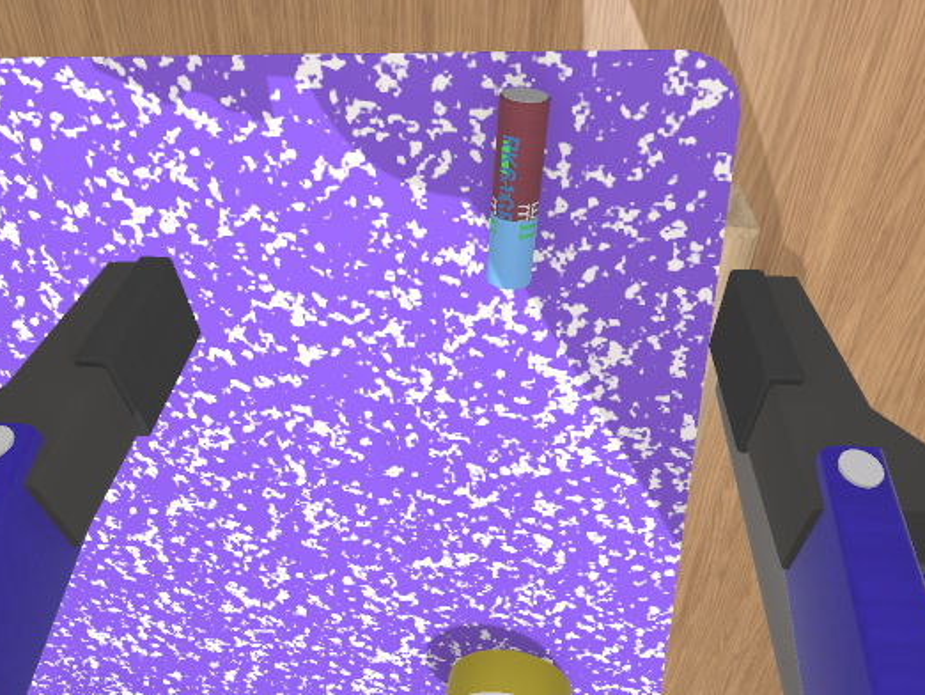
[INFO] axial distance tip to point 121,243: 2 inches
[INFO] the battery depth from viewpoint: 6 inches
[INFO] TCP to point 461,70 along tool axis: 2 inches
